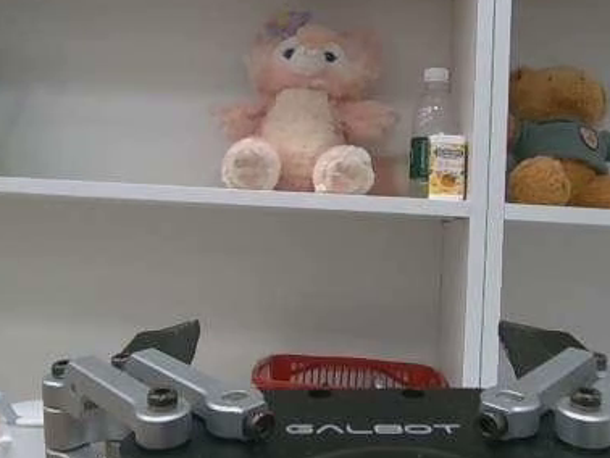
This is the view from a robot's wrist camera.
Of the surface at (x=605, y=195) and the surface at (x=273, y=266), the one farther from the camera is the surface at (x=273, y=266).
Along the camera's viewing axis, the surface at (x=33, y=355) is 99.1 cm out.
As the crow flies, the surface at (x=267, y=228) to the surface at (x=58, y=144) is 35.3 cm.
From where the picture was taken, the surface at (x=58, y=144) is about 98.6 cm away.
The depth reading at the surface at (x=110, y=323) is 98.2 cm.
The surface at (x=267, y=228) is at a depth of 96.2 cm.
